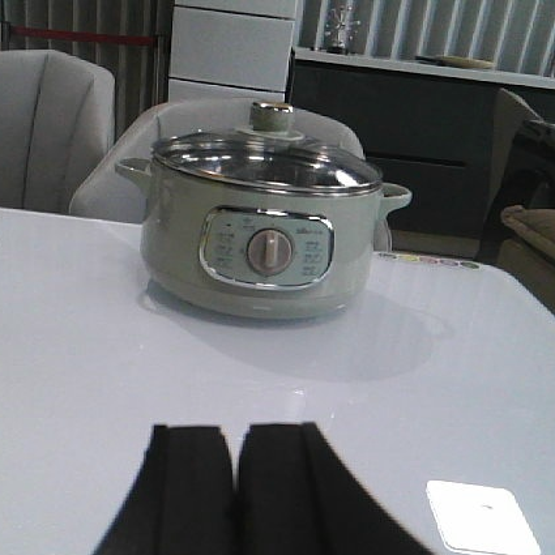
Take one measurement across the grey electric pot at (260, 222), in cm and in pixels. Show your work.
True size ≈ 23.2 cm
Opposite edges: (144, 223), (378, 223)
Size in pixels = 378 - 144 = 234 px
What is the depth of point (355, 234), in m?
0.611
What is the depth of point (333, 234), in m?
0.588
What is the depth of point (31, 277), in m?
0.680
